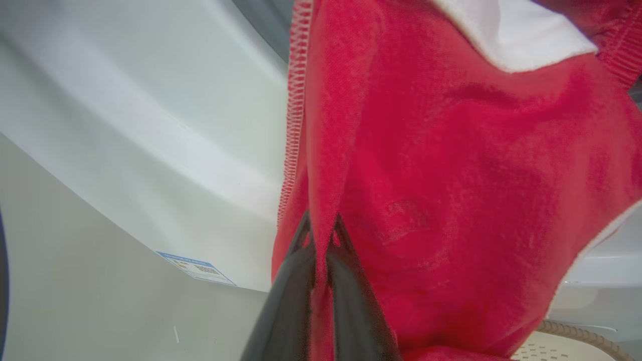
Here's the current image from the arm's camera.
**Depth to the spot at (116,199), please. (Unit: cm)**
19.5 cm

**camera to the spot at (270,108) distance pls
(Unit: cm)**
12.1 cm

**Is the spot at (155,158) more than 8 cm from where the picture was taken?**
yes

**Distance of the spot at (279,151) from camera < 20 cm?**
yes

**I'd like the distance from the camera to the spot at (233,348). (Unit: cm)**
33.7 cm

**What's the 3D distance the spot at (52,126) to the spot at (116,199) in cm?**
8.2 cm

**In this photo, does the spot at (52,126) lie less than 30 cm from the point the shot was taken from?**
yes

